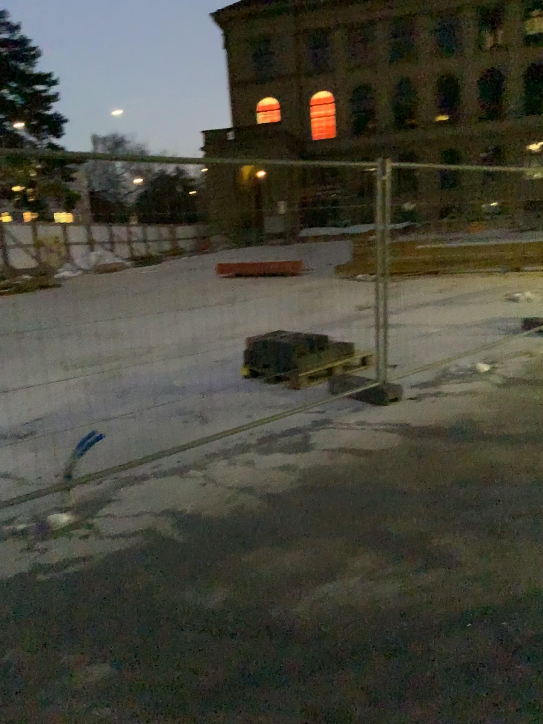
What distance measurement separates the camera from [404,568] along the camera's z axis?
264 centimetres

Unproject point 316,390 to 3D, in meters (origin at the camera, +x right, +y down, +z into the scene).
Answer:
(0.36, 0.28, 4.57)

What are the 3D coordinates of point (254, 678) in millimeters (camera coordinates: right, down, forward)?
(-54, 1110, 2045)

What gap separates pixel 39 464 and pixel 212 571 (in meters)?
1.80

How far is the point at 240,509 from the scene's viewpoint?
128 inches

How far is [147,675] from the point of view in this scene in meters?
2.08

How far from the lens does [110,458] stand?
13.0 ft

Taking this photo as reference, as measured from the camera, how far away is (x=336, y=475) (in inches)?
143

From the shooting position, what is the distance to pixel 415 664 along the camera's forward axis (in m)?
2.07

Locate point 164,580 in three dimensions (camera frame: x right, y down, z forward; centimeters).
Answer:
(-47, 100, 265)

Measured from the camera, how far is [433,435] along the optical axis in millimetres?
4207

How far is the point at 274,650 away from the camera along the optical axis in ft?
7.13

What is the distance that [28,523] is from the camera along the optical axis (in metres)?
3.18

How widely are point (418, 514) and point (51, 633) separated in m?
1.82

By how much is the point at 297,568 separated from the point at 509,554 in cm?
96

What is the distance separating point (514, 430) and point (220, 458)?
2.07 m

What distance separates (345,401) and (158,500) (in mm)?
1884

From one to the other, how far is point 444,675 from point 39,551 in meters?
1.93
